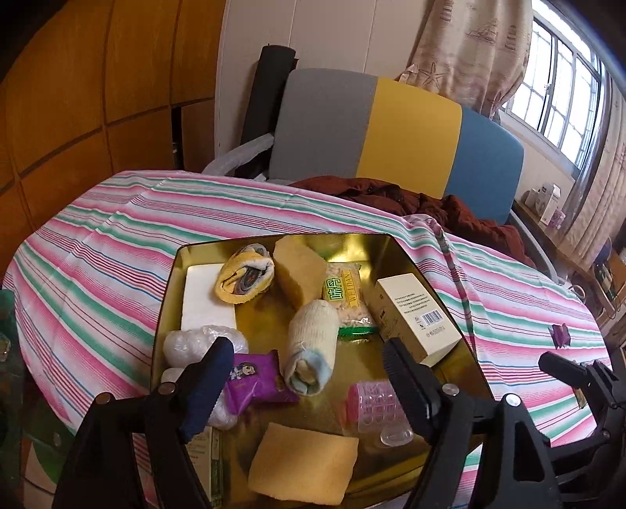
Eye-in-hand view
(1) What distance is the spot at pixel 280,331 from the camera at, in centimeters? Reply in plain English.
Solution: From where the picture was taken, the spot at pixel 280,331 is about 24.7 centimeters away.
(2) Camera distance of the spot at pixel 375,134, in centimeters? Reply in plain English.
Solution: The camera is separated from the spot at pixel 375,134 by 81.3 centimeters.
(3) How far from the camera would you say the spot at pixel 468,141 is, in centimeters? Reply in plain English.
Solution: In camera coordinates, the spot at pixel 468,141 has a depth of 72.2 centimeters.
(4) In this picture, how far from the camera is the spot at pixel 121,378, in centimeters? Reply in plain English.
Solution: From the lens, the spot at pixel 121,378 is about 17.2 centimeters away.
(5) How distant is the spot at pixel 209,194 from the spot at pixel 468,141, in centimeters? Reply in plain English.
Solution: Measured point to point, the spot at pixel 468,141 and the spot at pixel 209,194 are 98.7 centimeters apart.
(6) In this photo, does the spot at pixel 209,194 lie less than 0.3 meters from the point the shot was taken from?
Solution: No.
